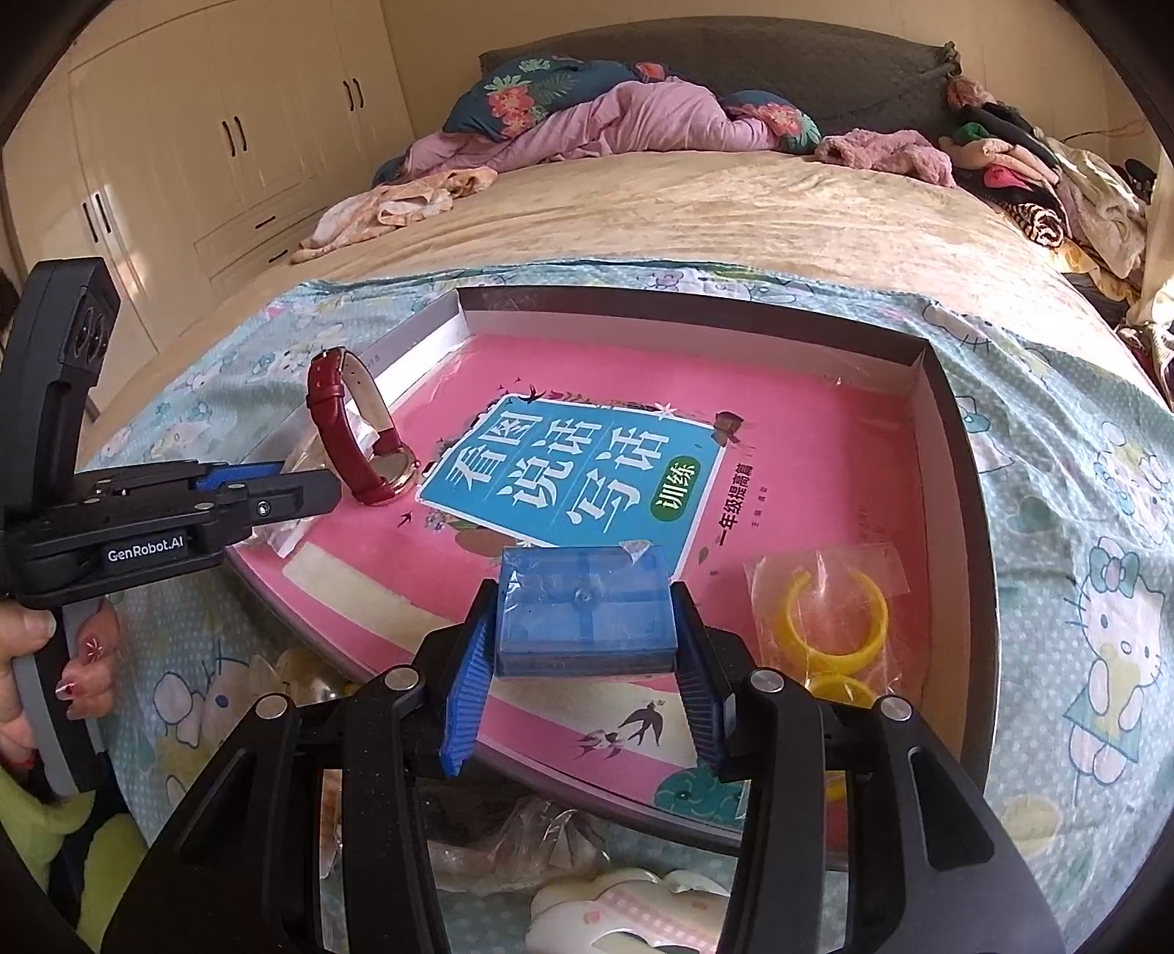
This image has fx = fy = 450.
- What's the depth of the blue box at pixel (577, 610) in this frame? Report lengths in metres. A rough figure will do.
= 0.10
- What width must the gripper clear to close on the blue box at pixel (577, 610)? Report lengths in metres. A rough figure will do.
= 0.04
